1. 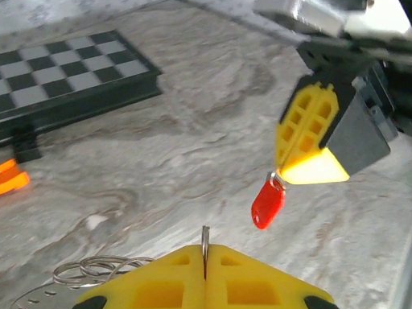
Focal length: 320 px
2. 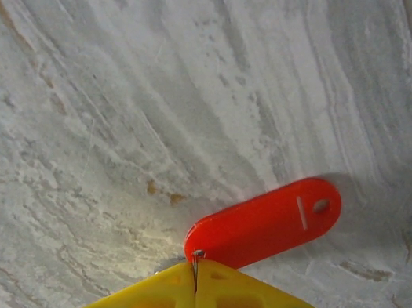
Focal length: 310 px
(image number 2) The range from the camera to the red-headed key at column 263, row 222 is 9.1 centimeters.
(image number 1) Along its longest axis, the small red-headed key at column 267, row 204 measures 3.8 centimeters.
